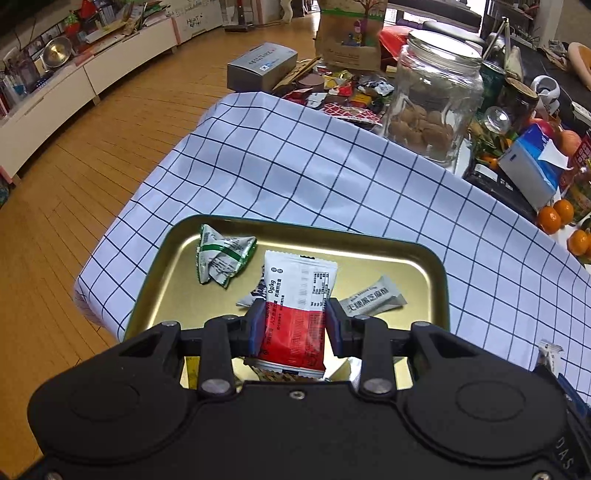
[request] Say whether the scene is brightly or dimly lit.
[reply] Brightly lit
[request] depth of the surface at (121,186)
Measure in cm.
[reply] 79.3 centimetres.
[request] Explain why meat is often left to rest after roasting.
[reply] Resting lets the juices settle back through the meat, so less runs out when it is cut.
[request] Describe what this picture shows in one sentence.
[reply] A black robot gripper is over a gold tray of small wrapped packets on a table with a white and dark checked cloth, with a glass jar, oranges and other clutter behind it.
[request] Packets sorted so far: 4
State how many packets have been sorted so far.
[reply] 4 packets
[request] What's the depth to the point at (371,299) in cm?
[reply] 25.1 centimetres.
